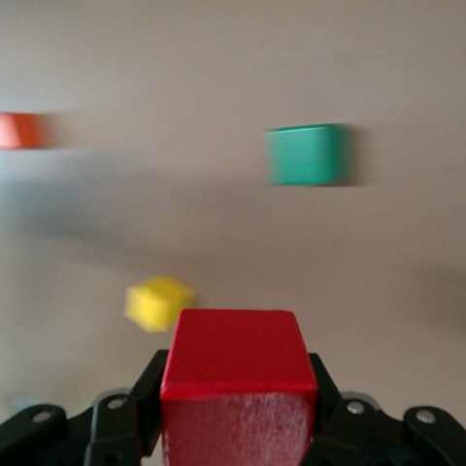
In distance from the camera, the red block at pixel x=239, y=385 compared with the green cube at pixel x=308, y=154 is closer.
the way the green cube at pixel x=308, y=154 has to move sideways to be horizontally centred in the shot: left.
Along the image's vertical axis, the red block at pixel x=239, y=385 is displaced from the green cube at pixel x=308, y=154 in this direction: down.
